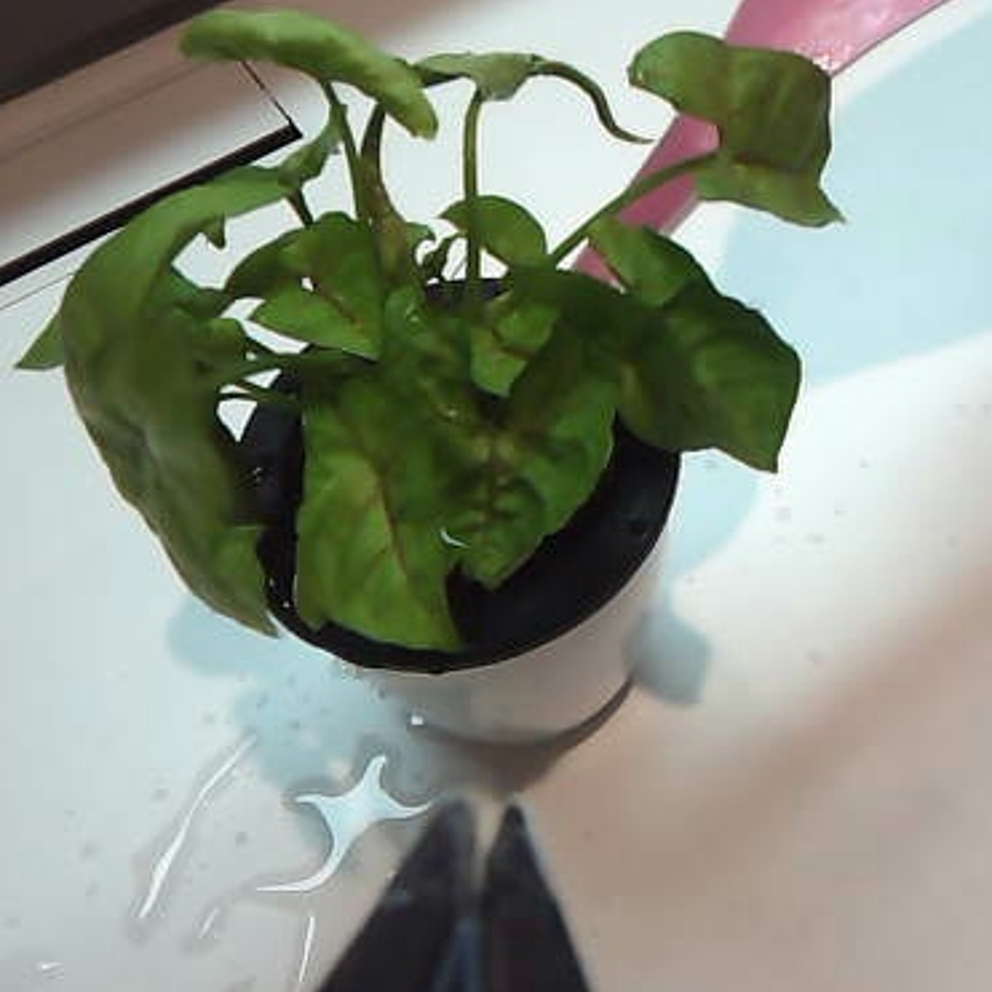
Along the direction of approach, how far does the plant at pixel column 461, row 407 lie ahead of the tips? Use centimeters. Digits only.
16.9
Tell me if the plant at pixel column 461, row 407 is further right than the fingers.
nope
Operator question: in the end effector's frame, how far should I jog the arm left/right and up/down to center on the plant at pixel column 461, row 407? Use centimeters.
2.4 left, then 6.2 down
